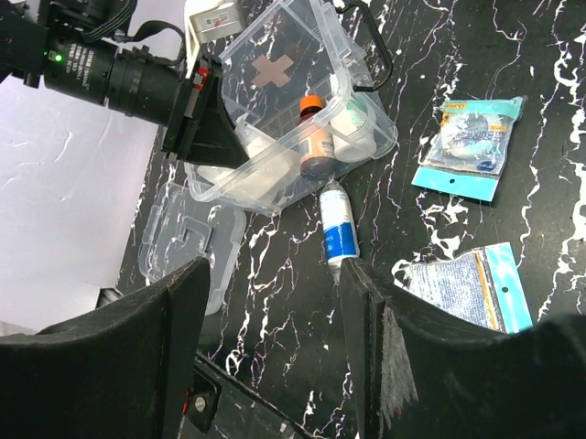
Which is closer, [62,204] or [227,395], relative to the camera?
[227,395]

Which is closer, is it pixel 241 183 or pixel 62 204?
pixel 241 183

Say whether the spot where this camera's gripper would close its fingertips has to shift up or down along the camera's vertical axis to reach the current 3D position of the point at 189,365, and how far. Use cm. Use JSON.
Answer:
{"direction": "down", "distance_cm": 3.0}

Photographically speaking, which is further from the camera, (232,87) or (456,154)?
(232,87)

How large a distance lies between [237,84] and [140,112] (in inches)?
6.21

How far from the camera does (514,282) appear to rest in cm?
30.2

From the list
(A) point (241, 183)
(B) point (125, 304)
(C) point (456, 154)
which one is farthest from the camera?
(A) point (241, 183)

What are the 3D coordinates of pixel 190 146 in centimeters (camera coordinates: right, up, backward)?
(-10.4, 7.7, -36.4)

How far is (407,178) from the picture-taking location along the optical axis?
14.92 inches

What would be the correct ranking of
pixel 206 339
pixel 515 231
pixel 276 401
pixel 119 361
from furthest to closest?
pixel 206 339 → pixel 276 401 → pixel 515 231 → pixel 119 361

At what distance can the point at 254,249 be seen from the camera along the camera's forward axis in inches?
19.78

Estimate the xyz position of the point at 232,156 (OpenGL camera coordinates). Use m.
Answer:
(-0.067, 0.072, -0.394)

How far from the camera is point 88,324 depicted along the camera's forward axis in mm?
77

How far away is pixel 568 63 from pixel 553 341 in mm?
373

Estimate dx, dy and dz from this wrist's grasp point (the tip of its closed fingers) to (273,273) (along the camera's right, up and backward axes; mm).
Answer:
(-19, -49, -323)

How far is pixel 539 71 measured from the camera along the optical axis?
318mm

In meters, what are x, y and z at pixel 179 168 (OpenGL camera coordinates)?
(-0.210, 0.100, -0.660)

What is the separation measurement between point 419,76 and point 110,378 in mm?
413

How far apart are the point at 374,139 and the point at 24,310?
68.9 cm

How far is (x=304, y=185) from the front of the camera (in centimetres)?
43.2

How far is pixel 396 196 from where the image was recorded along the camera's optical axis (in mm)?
383

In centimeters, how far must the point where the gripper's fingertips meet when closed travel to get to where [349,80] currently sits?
21.2

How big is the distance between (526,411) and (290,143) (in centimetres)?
30.4

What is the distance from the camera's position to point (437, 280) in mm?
328

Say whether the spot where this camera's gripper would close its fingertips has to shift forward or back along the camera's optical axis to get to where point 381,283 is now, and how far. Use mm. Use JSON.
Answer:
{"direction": "back", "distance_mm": 41}

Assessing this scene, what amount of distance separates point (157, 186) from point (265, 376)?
0.43 meters

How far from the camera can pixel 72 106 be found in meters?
0.64
